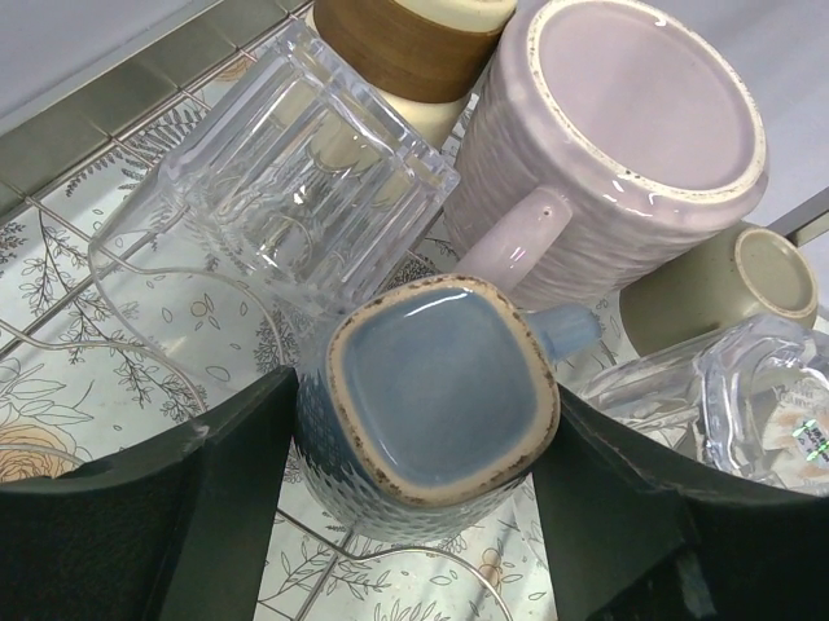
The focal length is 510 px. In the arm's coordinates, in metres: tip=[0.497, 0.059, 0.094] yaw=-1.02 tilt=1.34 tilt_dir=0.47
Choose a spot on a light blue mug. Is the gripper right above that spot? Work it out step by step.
Light blue mug: at (428, 408)
Spot straight below the gripper: (404, 380)
Offset right in the picture ≈ -0.009 m (measured in the arm's xy plane; from this camera angle, the point appears right of the landing spot)
Offset up in the picture ≈ -0.021 m
Picture right, in the arm's axes = (cos(yaw), sin(yaw)) = (cos(-1.02), sin(-1.02)) = (0.523, -0.852)
Picture up, in the arm's axes = (-sin(yaw), cos(yaw)) = (0.852, 0.523)
Move = offset right × picture right + offset up × picture up = -0.009 × (0.523, -0.852) + (-0.021) × (0.852, 0.523) = (-0.023, -0.003) m
Goal = tip + move = (0.497, 0.059) + (-0.023, -0.003) = (0.474, 0.056) m
Length of the move = √((-0.023)² + (-0.003)²) = 0.023 m
Lined up (within 0.02 m)? 0.023 ≥ 0.02, so no
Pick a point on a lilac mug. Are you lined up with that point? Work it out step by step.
Lilac mug: at (612, 154)
Spot straight below the gripper: (404, 380)
Offset right in the picture ≈ 0.052 m
Offset up in the picture ≈ 0.063 m
Picture right, in the arm's axes = (cos(yaw), sin(yaw)) = (cos(-1.02), sin(-1.02)) = (0.523, -0.852)
Picture up, in the arm's axes = (-sin(yaw), cos(yaw)) = (0.852, 0.523)
Move = offset right × picture right + offset up × picture up = 0.052 × (0.523, -0.852) + 0.063 × (0.852, 0.523) = (0.081, -0.011) m
Goal = tip + move = (0.497, 0.059) + (0.081, -0.011) = (0.578, 0.048) m
Length of the move = √(0.081² + (-0.011)²) = 0.082 m
Lined up (within 0.02 m)? 0.082 ≥ 0.02, so no
